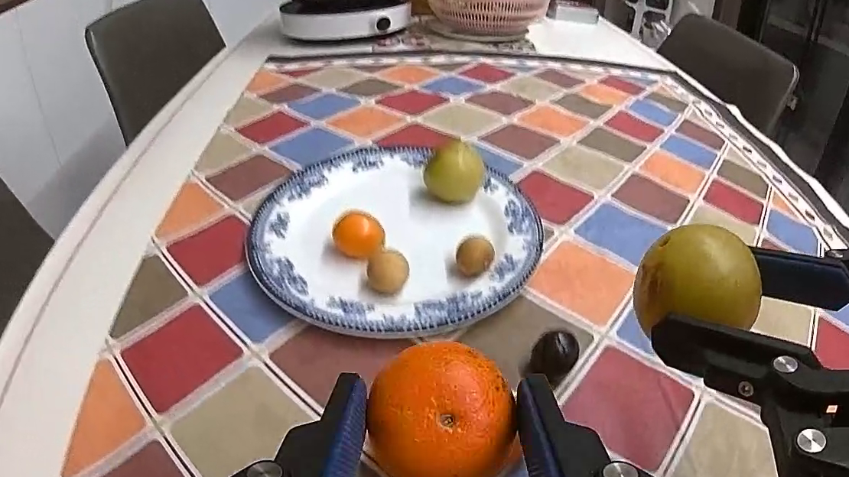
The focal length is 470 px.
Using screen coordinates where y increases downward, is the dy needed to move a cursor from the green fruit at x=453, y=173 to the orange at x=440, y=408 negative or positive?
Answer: Positive
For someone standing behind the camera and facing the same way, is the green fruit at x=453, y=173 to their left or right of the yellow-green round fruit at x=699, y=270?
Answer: Left
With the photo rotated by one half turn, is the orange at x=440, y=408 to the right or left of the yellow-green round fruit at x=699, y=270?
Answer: Right
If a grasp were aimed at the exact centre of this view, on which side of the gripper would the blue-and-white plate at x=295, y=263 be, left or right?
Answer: Left
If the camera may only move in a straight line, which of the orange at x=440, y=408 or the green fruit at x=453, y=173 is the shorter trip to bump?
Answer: The orange
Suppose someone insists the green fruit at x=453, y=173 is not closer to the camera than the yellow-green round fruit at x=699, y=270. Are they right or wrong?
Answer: Right
